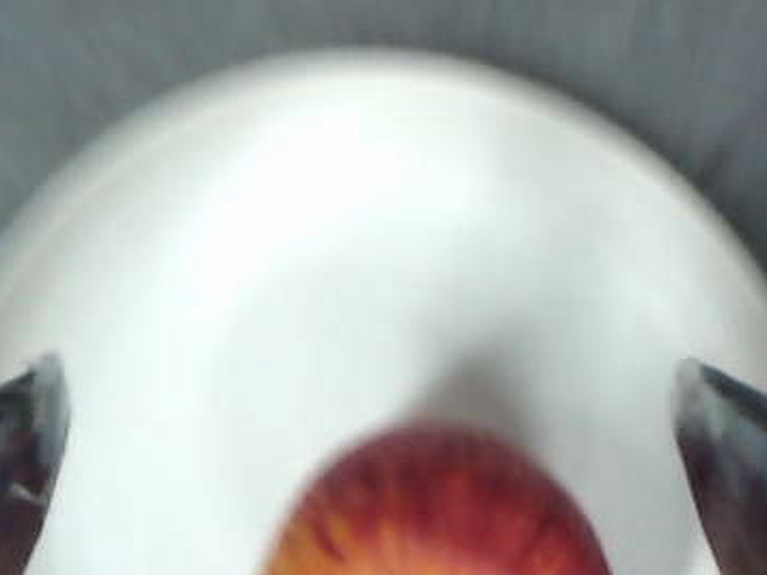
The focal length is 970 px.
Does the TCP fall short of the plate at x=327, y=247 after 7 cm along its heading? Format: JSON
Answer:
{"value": true}
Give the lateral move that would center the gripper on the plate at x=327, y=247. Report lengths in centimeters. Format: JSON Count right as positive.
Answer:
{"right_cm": -1.2}
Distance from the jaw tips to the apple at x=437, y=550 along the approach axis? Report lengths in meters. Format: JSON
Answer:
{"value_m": 0.014}
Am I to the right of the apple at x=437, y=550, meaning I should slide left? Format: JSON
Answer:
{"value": false}
